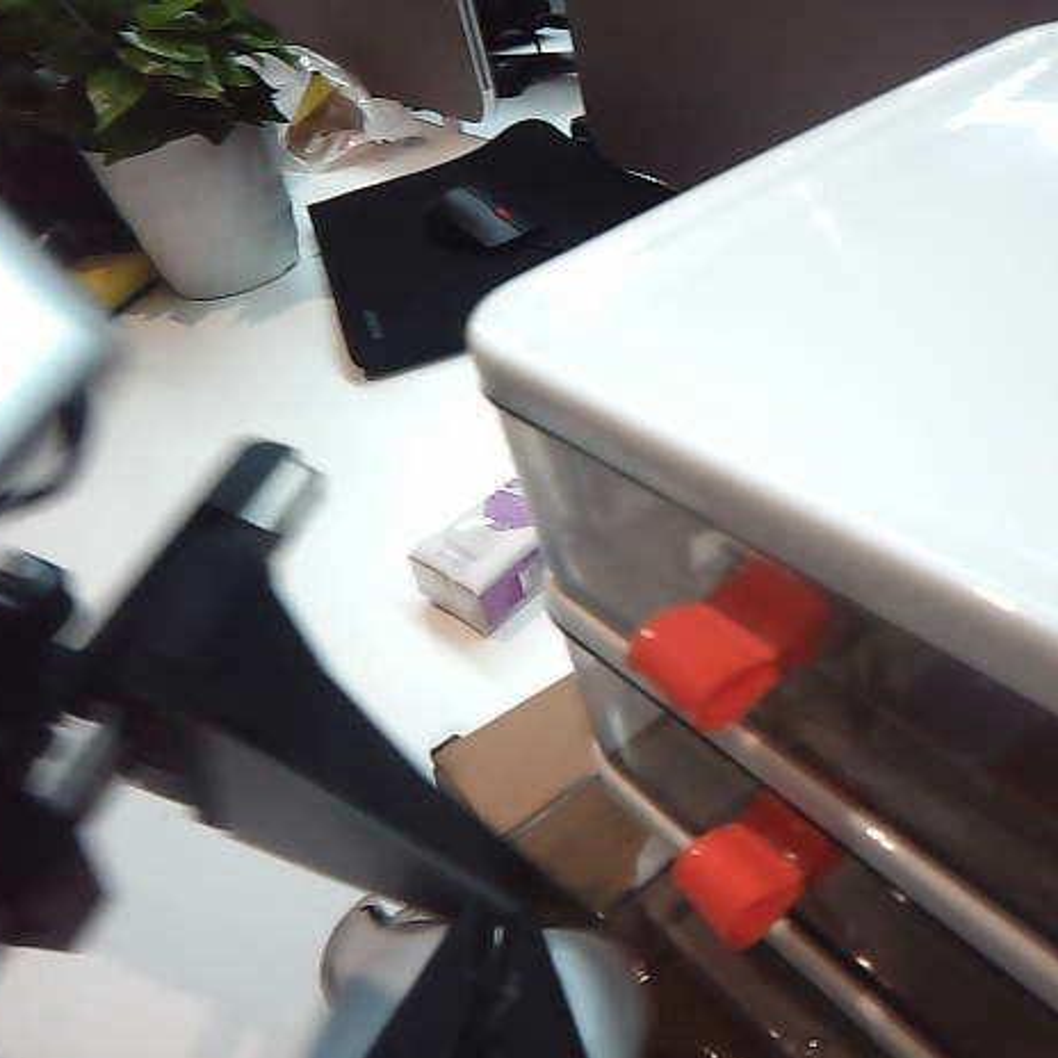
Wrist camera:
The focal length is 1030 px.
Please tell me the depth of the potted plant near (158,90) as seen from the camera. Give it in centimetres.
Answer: Approximately 76.0 centimetres.
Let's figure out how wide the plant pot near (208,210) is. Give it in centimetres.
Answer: Approximately 12.9 centimetres.
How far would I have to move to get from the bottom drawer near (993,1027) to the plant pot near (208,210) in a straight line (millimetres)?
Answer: Approximately 870 millimetres.
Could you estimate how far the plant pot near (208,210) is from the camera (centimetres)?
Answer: Approximately 85.4 centimetres.
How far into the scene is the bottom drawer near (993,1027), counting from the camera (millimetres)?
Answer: Approximately 147 millimetres.
